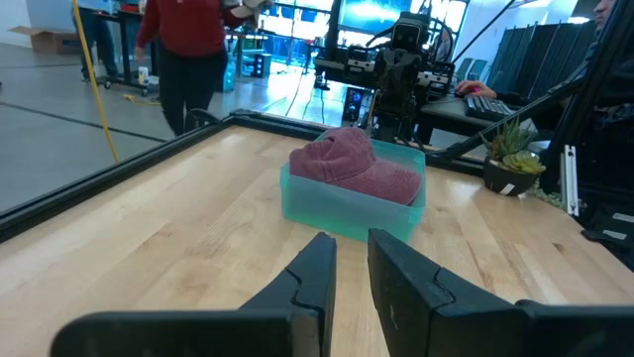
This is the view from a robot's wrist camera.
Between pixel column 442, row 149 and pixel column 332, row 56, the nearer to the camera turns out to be pixel column 442, row 149.
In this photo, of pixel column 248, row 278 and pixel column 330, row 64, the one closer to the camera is pixel column 248, row 278.
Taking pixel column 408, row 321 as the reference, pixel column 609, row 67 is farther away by 52.4 cm.
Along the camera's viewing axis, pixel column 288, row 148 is 69.3 cm out.
